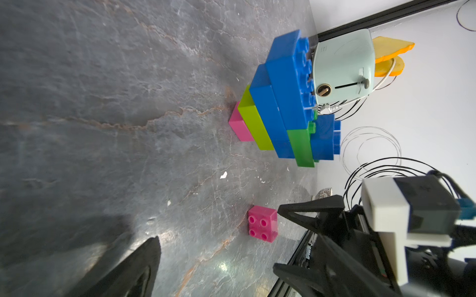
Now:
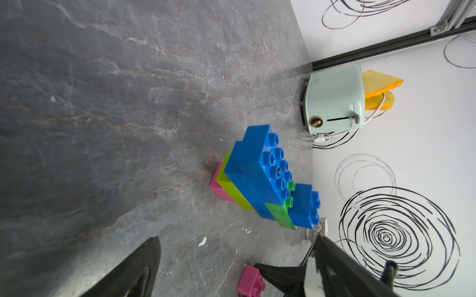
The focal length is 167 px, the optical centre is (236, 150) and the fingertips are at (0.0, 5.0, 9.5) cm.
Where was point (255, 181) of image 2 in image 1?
[283, 93]
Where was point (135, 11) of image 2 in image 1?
out of view
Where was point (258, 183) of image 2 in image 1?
[286, 95]
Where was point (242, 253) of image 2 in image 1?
[258, 200]
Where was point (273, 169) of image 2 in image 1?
[303, 76]
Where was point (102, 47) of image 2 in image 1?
out of view
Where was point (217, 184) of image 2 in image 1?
[238, 115]
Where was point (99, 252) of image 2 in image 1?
[133, 148]
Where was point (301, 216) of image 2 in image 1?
[324, 141]
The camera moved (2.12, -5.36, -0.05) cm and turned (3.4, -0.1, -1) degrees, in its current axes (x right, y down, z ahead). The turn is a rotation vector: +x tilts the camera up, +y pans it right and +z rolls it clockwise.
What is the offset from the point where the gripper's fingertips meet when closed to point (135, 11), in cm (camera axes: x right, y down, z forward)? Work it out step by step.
Same point in image 1: out of view, so can't triangulate
Depth ≈ 12.0 cm
Right of the camera ≈ -7.3 cm
Down from the camera ≈ -9.4 cm
Offset = (right, down, depth) - fingertips = (-7.3, -9.4, 12.0) - (0.0, 5.0, 9.5) = (-7.3, -14.4, 2.5) cm
Between the fingers? no
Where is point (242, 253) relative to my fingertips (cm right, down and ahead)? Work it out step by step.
Same point in image 1: (258, 200)
Lens distortion: small, but non-square pixels can throw off triangulation
Depth ≈ 23.3 cm
Right of the camera ≈ 0.9 cm
Down from the camera ≈ 13.6 cm
Offset = (right, down, depth) - fingertips = (0.9, 13.6, 23.3) - (0.0, 5.0, 9.5) = (0.9, 8.6, 13.8) cm
Between the fingers? no
